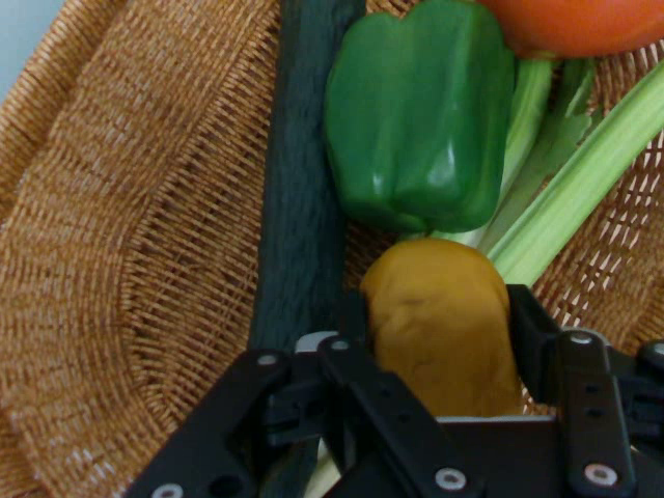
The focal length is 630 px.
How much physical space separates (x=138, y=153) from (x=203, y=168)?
31 millimetres

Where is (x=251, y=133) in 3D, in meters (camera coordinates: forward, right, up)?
(0.308, -0.040, 0.056)

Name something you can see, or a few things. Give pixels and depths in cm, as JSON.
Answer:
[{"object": "red tomato", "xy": [570, 21], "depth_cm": 22.2}, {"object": "green bell pepper", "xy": [420, 115], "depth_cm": 22.0}, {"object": "dark green cucumber", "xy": [301, 186], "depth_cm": 24.2}, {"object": "vegetable", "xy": [442, 323], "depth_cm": 17.4}]

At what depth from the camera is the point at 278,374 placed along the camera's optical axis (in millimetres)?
136

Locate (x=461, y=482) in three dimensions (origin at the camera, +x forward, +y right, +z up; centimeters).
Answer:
(9.1, 1.9, -3.4)

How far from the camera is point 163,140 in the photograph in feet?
0.992

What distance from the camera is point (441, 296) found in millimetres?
178

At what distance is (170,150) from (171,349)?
0.095m

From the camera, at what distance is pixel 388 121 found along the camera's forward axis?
225 mm

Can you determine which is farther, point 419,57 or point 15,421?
point 15,421

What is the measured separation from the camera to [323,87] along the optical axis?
25.2 cm

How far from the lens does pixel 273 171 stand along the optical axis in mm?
250

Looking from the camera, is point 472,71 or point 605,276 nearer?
point 472,71

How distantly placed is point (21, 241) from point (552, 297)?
23.7 cm

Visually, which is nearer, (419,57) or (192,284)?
(419,57)

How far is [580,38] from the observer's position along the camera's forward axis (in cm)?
22.7

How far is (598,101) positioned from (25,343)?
0.933 feet

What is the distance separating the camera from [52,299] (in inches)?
11.34
